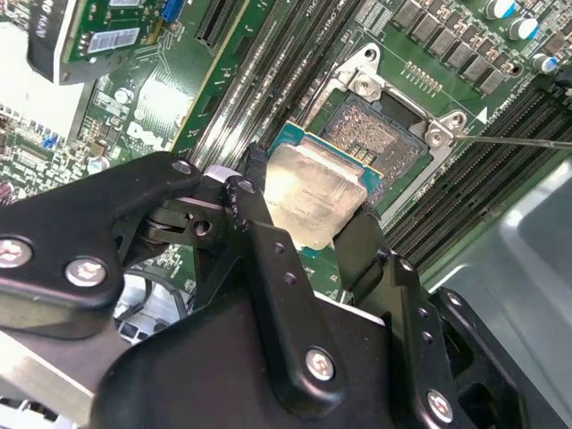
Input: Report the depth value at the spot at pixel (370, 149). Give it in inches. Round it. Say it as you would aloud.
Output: Seven inches
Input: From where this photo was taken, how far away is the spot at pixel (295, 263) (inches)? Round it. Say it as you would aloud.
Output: Three inches
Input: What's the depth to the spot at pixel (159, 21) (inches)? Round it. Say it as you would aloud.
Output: Six inches
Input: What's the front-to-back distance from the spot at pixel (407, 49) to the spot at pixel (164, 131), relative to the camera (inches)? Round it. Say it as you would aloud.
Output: One inch
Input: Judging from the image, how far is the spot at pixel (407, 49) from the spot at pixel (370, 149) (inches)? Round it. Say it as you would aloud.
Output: Two inches
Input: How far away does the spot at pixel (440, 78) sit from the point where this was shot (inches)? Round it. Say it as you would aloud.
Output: Seven inches
